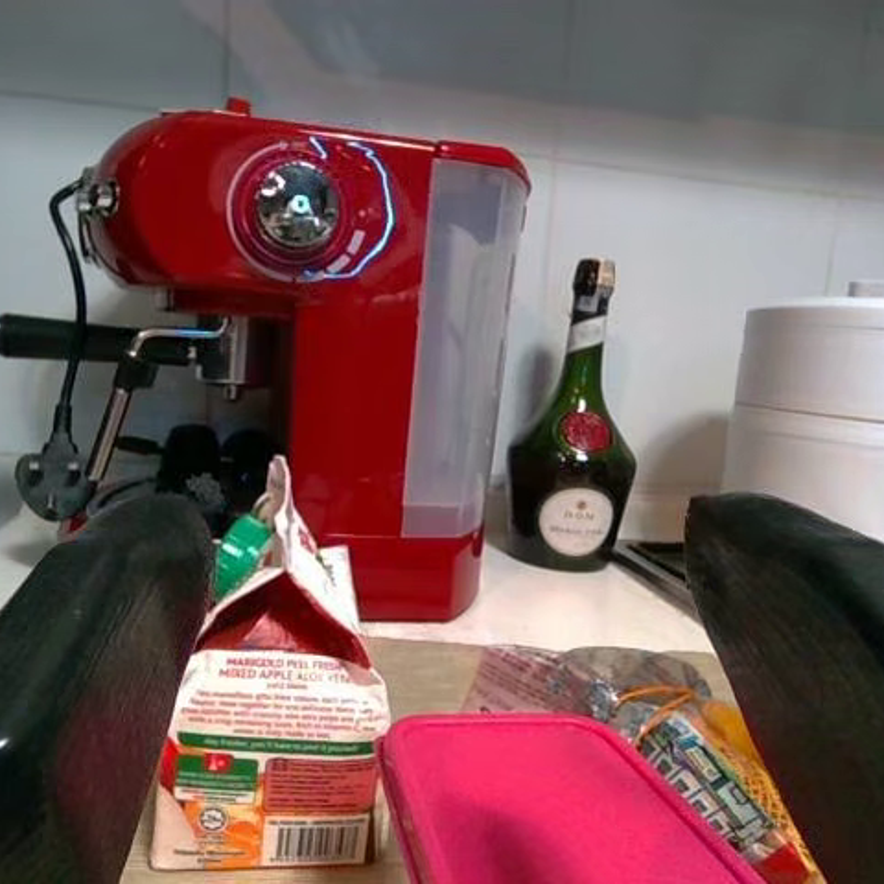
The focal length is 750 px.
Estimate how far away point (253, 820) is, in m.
0.215
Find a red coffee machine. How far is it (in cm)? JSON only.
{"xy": [288, 350], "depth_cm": 43.6}
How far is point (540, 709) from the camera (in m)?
0.256
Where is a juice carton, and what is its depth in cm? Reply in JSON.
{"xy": [273, 730], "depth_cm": 21.1}
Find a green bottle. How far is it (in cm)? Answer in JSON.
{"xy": [573, 452], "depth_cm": 57.1}
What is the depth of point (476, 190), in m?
0.424
